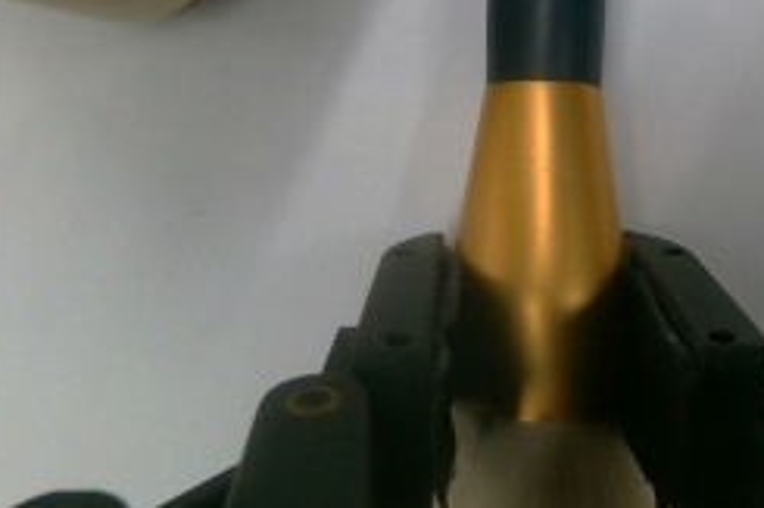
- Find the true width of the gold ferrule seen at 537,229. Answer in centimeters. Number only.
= 2.0
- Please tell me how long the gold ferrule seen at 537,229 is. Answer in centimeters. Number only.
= 4.0
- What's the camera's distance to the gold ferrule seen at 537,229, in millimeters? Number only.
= 80
